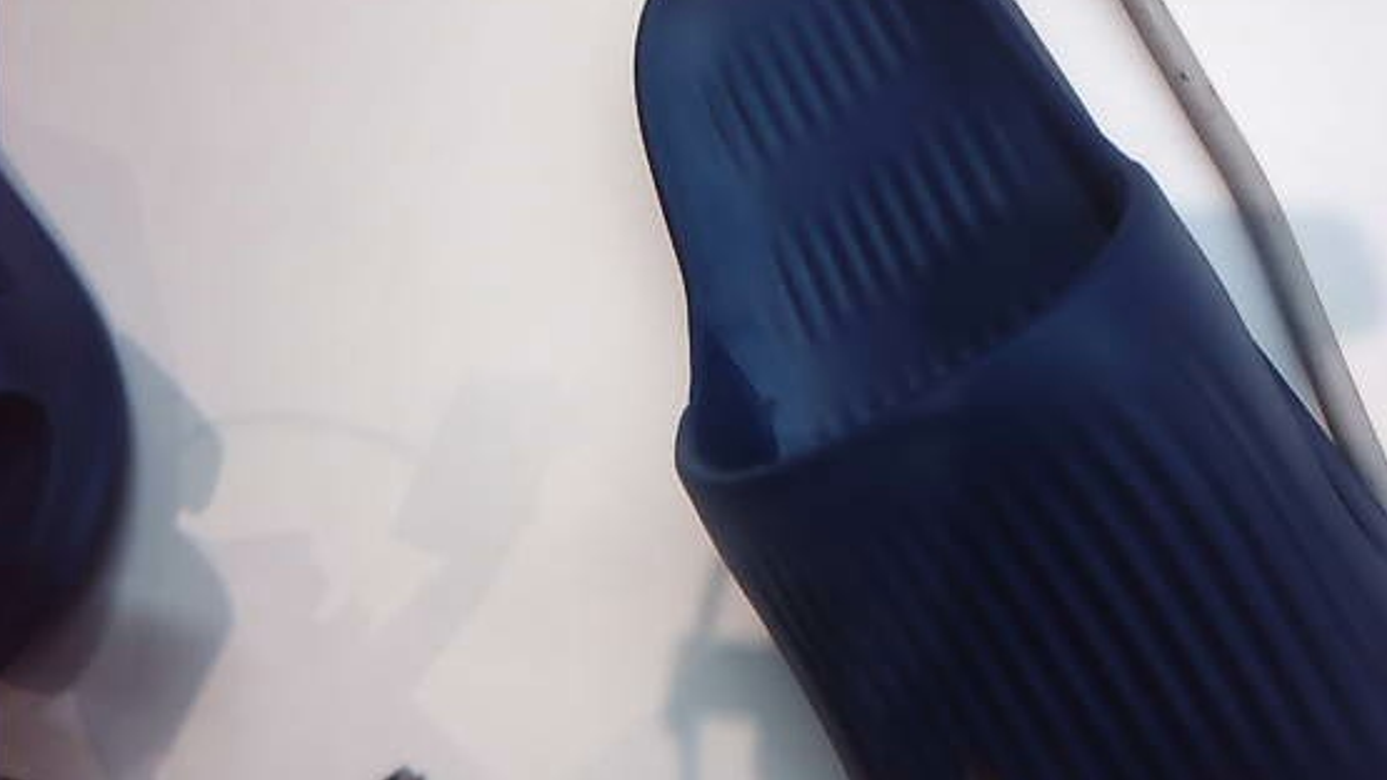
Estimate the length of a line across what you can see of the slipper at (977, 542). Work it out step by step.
Real size ≈ 9.7 cm
Edge pixels: (792, 666), (1260, 354)
Apparent size = √((1260 − 792)² + (666 − 354)²) = 562 px
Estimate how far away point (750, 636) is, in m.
0.268
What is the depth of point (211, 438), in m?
0.352
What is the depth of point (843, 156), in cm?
25.2
